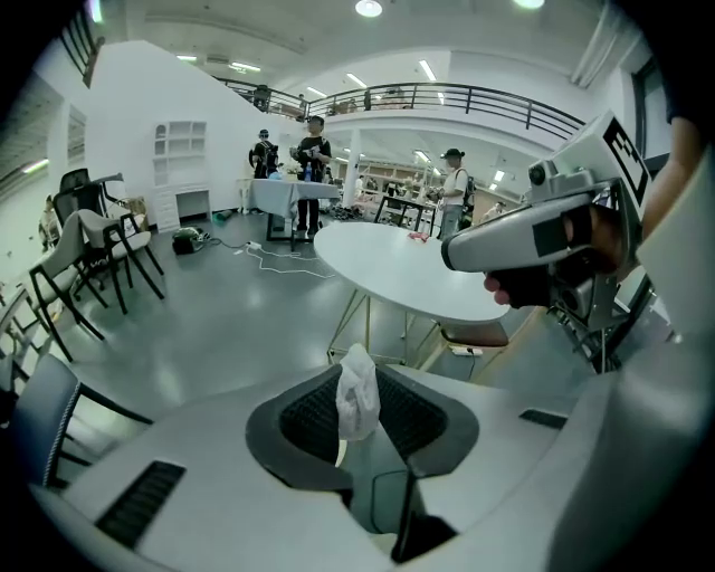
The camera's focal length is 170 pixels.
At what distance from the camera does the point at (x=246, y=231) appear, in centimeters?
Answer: Roughly 233.6 centimeters
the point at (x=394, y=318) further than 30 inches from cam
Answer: Yes
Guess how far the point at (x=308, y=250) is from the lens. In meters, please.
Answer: Roughly 2.073 meters
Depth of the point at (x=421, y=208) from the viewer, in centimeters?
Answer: Roughly 202.8 centimeters
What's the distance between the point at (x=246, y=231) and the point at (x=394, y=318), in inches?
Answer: Roughly 99.6 inches
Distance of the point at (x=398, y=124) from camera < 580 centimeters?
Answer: Yes
